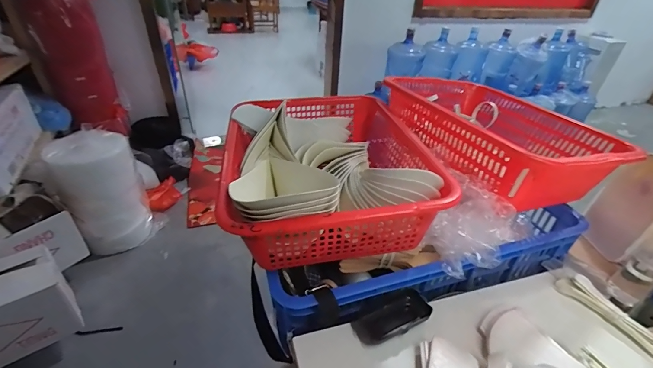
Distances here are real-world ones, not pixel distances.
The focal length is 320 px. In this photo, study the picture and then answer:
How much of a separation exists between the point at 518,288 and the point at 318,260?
35.7cm

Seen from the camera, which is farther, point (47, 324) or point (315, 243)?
point (47, 324)

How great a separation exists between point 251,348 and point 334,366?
85.8 centimetres

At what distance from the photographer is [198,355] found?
1120 mm

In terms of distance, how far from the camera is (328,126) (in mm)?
662

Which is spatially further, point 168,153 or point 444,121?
point 168,153

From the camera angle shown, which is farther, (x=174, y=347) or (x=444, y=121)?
(x=174, y=347)

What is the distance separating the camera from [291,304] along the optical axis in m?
0.446

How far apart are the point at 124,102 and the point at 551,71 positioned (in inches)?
107.81

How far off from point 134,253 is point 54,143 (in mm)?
549

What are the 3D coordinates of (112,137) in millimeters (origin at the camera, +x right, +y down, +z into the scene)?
(-899, -195, 1330)

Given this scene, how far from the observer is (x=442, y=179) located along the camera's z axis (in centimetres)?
43.8

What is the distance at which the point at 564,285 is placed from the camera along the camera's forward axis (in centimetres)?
53.1

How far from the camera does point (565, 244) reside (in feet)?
1.963

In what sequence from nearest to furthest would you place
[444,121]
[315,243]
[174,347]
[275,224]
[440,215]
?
[275,224], [315,243], [440,215], [444,121], [174,347]

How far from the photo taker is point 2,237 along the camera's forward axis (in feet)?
3.355

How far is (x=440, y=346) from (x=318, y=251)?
0.205 m

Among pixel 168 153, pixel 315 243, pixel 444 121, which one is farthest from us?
pixel 168 153

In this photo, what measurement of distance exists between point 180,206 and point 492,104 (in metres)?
1.538

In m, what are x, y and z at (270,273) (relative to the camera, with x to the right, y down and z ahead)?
(-0.083, 0.133, 0.471)

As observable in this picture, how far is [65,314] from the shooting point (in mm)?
987

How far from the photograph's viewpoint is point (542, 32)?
82.77 inches

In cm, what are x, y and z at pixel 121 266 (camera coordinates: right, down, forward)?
(-89.9, 36.4, 139.3)
